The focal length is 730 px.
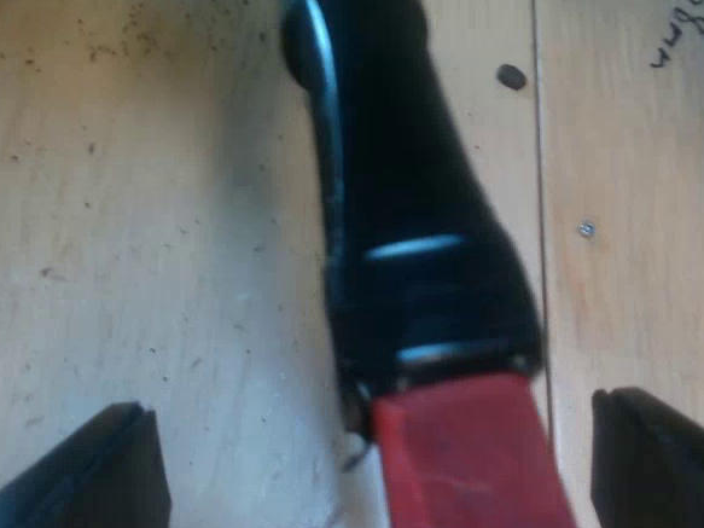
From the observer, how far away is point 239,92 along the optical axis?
0.30 metres

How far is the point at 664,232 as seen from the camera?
28.0 centimetres

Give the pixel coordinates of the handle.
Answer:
(417,213)

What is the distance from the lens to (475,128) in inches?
11.71

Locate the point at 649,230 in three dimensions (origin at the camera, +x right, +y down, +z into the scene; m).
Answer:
(0.113, -0.013, 0.281)

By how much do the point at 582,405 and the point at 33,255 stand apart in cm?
20.7

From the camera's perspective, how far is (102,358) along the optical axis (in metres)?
0.26

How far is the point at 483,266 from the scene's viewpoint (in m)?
0.13

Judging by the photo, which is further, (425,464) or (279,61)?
(279,61)

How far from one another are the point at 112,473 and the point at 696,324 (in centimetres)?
23.0

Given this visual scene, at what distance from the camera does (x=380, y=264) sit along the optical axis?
13.4cm

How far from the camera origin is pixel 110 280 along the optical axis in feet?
0.89

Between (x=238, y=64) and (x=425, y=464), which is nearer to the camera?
(x=425, y=464)

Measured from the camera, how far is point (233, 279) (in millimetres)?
272

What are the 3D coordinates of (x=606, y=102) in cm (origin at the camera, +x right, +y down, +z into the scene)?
(10.4, -6.6, 30.2)

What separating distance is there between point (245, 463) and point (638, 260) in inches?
6.36

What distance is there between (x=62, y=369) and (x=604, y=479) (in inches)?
7.93

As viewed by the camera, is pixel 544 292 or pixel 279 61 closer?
pixel 544 292
